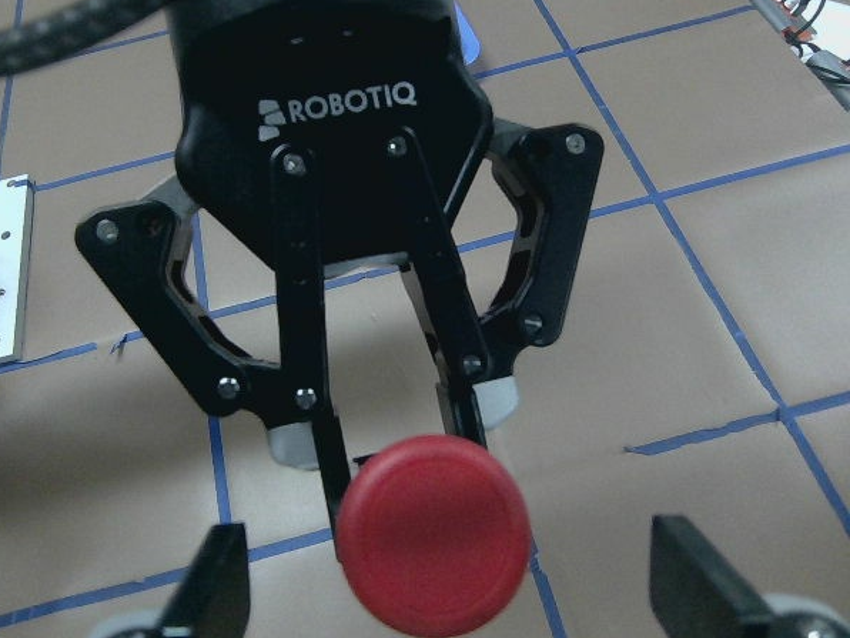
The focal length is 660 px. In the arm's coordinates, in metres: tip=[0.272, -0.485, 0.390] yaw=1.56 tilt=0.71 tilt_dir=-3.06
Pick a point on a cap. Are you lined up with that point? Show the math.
Cap: pixel (431, 528)
Where the gripper would land if lowered straight down: (445, 535)
Error right in the image ≈ -0.002 m
Error up in the image ≈ -0.006 m
Image right, in the arm's axes = (cos(yaw), sin(yaw)) = (cos(1.56), sin(1.56)) = (0.011, 1.000)
Image up, in the arm's axes = (-sin(yaw), cos(yaw)) = (-1.000, 0.011)
Move = error right * image right + error up * image up = -0.002 * (0.011, 1.000) + (-0.006) * (-1.000, 0.011) = (0.006, -0.002) m
New position = tip + move = (0.272, -0.485) + (0.006, -0.002) = (0.278, -0.487) m
Distance to move = sqrt(0.006^2 + (-0.002)^2) = 0.006 m
Lined up (within 0.02 m)? 0.006 < 0.02, so yes
